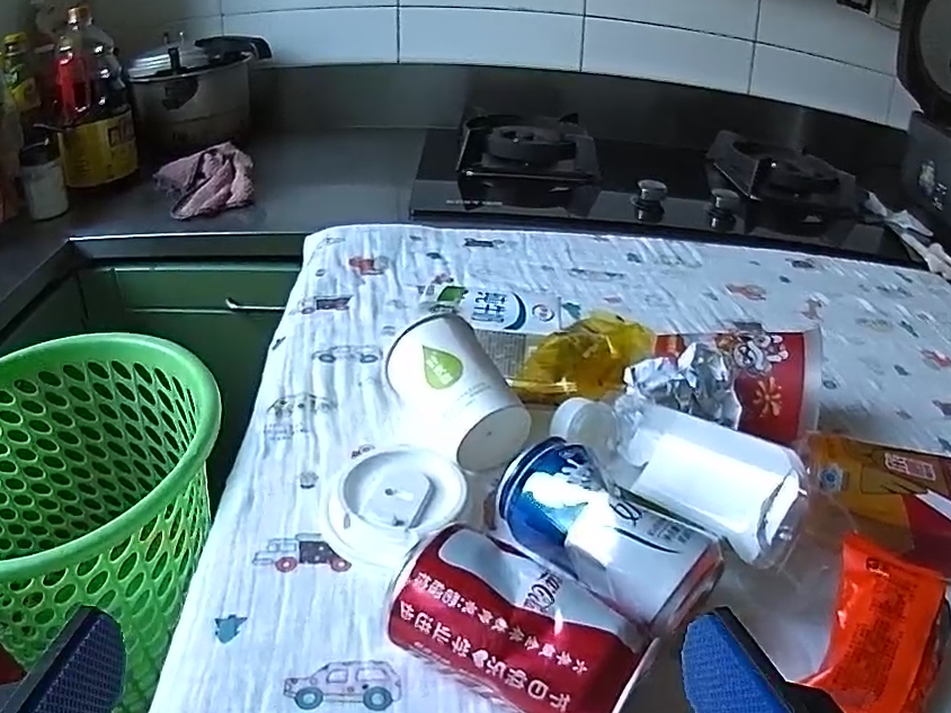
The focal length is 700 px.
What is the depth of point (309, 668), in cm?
31.6
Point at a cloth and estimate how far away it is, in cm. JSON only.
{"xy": [213, 180], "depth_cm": 86.4}
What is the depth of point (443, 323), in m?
0.435
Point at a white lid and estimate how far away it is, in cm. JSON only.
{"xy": [388, 500], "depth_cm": 38.3}
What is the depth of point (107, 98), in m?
0.884
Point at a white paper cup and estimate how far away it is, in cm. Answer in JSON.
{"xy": [463, 404], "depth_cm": 40.1}
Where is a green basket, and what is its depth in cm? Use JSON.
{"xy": [50, 486], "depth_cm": 57.8}
